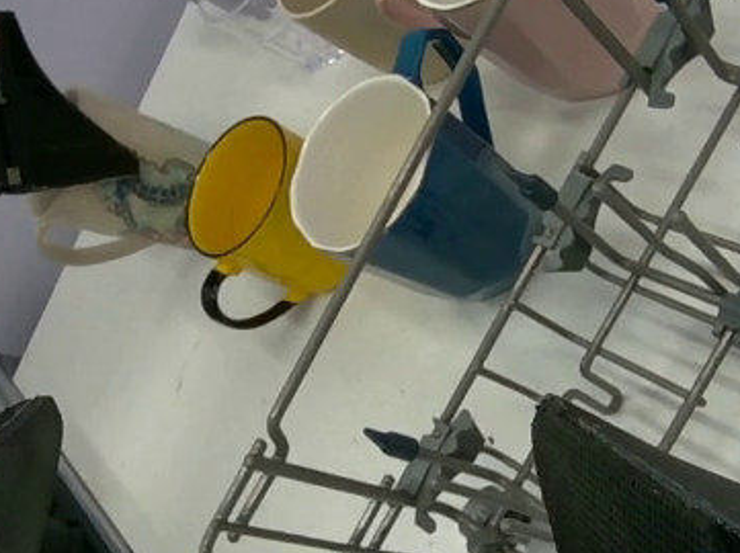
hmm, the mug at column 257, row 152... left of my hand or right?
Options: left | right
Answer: left
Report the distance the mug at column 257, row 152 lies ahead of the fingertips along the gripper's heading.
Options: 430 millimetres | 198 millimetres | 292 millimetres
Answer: 292 millimetres
